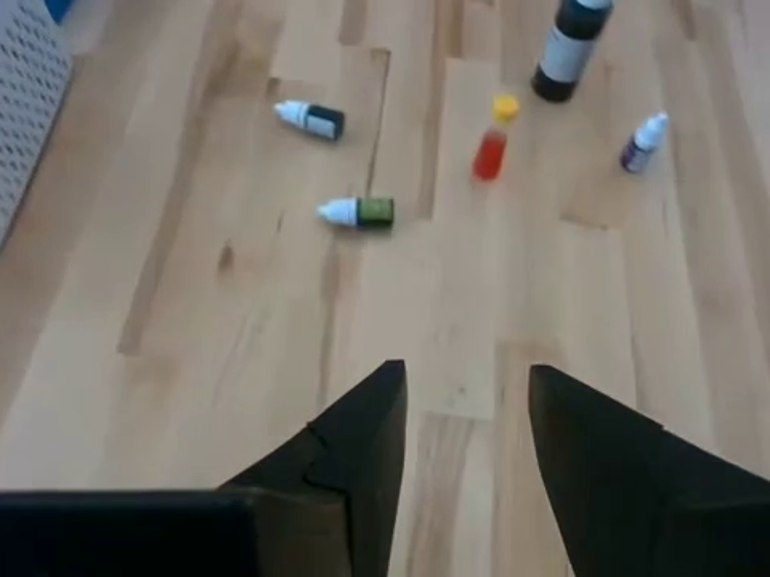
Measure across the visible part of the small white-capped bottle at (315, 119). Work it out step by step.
True size ≈ 5.1 cm
Edge pixels: (274, 107), (343, 128)
Size in the image = √((343 − 274)² + (128 − 107)²) = 72 px
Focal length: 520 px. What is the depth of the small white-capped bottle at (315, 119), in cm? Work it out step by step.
Depth = focal length × true size ÷ size in the image = 520 × 5.1 ÷ 72 = 36.8 cm
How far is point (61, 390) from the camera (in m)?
0.28
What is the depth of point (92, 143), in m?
0.35
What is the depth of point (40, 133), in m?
0.34
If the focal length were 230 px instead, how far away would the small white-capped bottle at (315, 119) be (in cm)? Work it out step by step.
Depth = focal length × true size ÷ size in the image = 230 × 5.1 ÷ 72 = 16.3 cm
